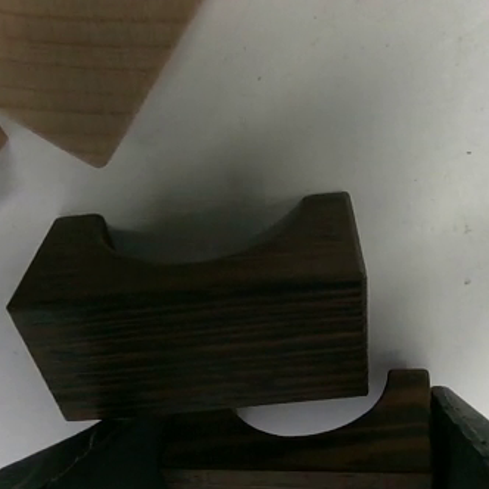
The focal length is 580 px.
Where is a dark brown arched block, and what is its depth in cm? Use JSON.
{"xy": [298, 480], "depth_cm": 12.1}
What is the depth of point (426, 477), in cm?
11.8
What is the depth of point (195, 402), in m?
0.109
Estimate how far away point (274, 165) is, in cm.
11.1
